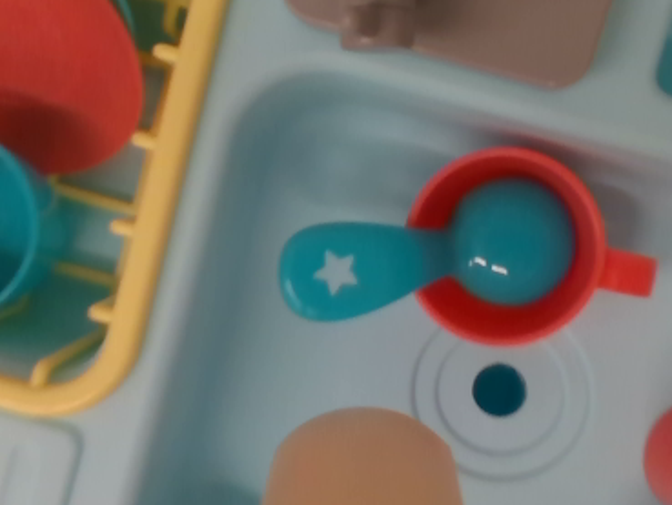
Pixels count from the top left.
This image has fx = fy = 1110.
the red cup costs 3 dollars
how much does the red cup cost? the red cup costs 3 dollars.
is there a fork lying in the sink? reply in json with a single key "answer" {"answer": "no"}
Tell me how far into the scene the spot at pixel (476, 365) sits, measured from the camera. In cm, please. 37.1
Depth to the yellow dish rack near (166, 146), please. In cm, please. 30.6
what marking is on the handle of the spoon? there's a white star on the handle.
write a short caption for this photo a toy sink with a spoon resting on a cup beside a dish rack.
